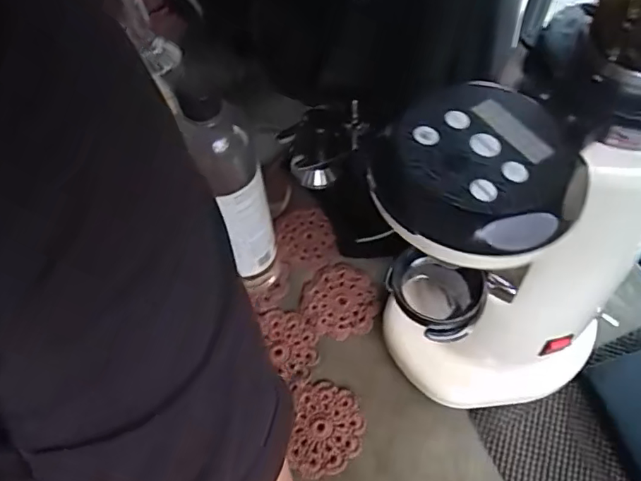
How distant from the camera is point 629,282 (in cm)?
58.8

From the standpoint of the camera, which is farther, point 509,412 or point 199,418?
point 509,412

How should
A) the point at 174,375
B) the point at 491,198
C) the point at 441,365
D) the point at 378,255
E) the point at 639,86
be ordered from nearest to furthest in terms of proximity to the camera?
the point at 174,375 → the point at 491,198 → the point at 639,86 → the point at 441,365 → the point at 378,255

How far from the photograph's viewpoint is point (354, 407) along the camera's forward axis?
0.534 metres

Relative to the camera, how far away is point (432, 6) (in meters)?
0.490

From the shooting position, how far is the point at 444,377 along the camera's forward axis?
516 millimetres

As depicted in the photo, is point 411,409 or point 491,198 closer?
point 491,198

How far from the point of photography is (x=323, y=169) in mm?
585

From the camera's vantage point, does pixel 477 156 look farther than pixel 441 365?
No

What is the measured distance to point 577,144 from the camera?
288mm

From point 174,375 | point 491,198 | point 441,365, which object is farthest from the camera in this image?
point 441,365

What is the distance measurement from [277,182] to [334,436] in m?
0.315

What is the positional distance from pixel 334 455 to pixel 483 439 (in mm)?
146

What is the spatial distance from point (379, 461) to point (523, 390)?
0.515ft

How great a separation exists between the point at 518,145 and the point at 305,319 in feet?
1.190

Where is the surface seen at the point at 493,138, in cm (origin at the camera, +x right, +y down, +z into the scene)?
(9.2, -5.4, 27.7)

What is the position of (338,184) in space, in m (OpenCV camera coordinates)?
(0.023, -0.068, 0.652)

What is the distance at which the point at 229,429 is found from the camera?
8.34 inches

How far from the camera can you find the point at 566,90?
1.005ft

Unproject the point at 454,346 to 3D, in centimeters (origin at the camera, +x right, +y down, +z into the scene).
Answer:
(13.0, 10.2, 50.8)

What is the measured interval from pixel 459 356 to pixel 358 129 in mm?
244

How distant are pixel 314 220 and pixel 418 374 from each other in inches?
9.19

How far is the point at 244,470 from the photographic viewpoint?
0.735 feet
